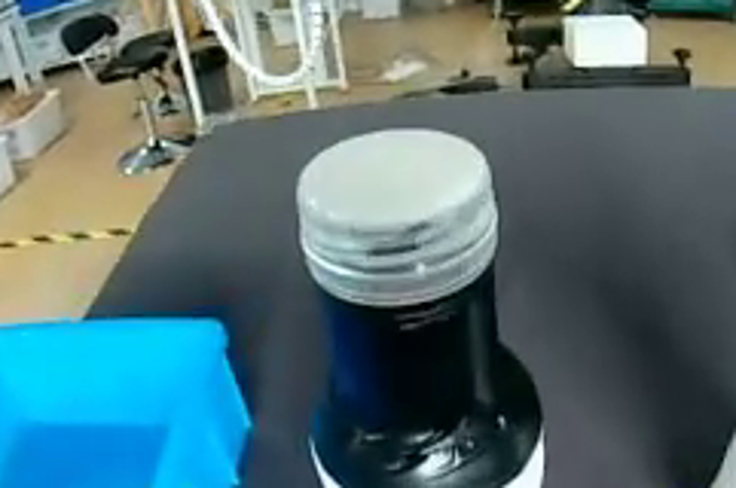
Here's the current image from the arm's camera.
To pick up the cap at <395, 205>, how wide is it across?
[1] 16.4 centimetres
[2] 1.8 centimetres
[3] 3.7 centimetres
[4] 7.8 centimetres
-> 3
